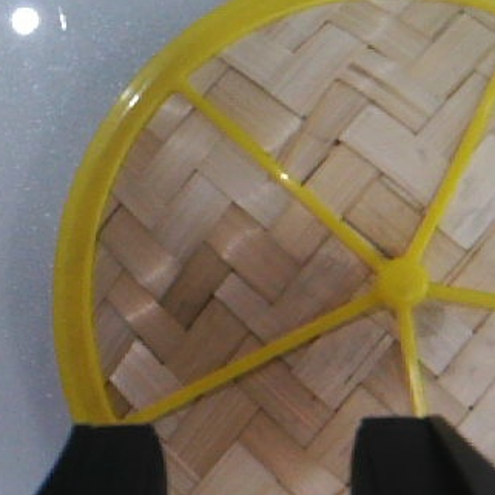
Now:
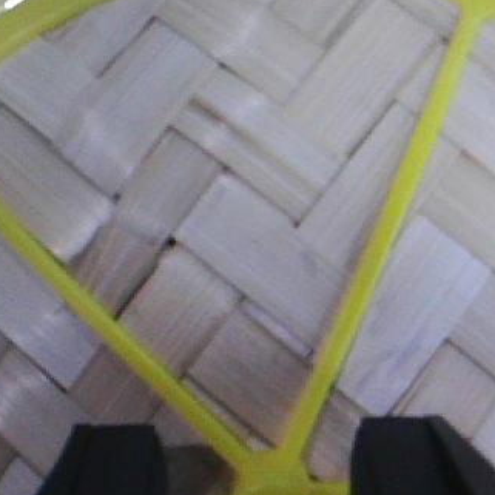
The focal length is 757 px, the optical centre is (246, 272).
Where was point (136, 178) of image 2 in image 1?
[316, 106]
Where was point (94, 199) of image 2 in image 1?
[290, 118]
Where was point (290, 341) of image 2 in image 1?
[410, 200]
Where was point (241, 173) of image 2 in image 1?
[381, 104]
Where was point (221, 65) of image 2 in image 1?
[369, 46]
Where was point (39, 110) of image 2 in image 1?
[254, 70]
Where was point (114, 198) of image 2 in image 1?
[302, 117]
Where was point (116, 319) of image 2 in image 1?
[302, 186]
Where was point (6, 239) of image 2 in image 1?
[232, 142]
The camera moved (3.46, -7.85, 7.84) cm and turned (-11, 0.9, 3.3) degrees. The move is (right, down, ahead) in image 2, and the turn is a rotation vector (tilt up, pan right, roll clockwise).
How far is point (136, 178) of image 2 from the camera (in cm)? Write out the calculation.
Same point in image 1: (316, 106)
Lens distortion: small
Corrected for the turn = (316, 106) rotated by (11, -0.9, -3.3) degrees = (293, -58)
Parallax in y = -58 - 178 = -236 px
Pixels from centre = -58 - 272 = -330 px
Depth = (focal length * move down - pixels from centre * move ahead) / parallax = (757 * (-7.85) - (-330) * 7.84) / (-236) = (-5942.45 - (-2587.2)) / (-236) = -3355.25 / (-236) = 14.2 cm
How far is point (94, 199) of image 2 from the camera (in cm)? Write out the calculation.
Same point in image 1: (290, 118)
Lens distortion: small
Corrected for the turn = (290, 118) rotated by (11, -0.9, -3.3) degrees = (267, -43)
Parallax in y = -43 - 199 = -242 px
Pixels from centre = -43 - 272 = -315 px
Depth = (focal length * move down - pixels from centre * move ahead) / parallax = (757 * (-7.85) - (-315) * 7.84) / (-242) = (-5942.45 - (-2469.6)) / (-242) = -3472.85 / (-242) = 14.4 cm
